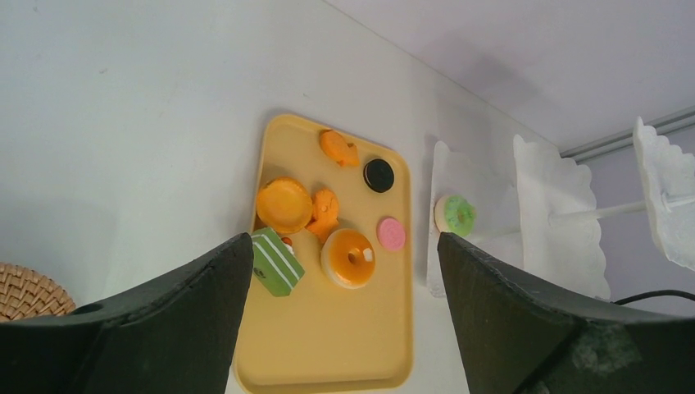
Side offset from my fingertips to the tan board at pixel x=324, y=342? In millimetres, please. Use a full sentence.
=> The horizontal offset in the image from the tool tip to the tan board at pixel x=324, y=342 is 25 mm to the left.
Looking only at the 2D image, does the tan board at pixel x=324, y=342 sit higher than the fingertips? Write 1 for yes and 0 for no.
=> 0.
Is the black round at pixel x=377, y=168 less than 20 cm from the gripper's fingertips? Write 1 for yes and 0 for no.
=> 0
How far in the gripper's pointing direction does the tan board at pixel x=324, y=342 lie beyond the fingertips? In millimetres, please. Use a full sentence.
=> Projected onto the approach axis, the distance from the fingertips to the tan board at pixel x=324, y=342 comes to 42 mm.
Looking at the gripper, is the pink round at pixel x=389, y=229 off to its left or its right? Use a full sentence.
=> Aligning the TCP with the pink round at pixel x=389, y=229 requires a shift to the right.
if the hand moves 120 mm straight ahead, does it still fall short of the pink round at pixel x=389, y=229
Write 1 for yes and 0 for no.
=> 1
